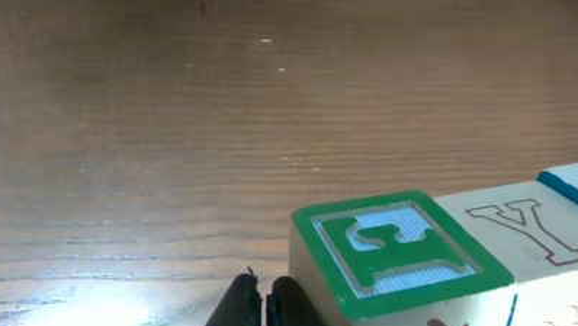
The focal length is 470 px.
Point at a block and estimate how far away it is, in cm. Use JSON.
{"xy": [407, 285], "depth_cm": 7.5}
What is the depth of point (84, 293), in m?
0.22
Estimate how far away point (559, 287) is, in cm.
7.9
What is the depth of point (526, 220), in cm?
9.3
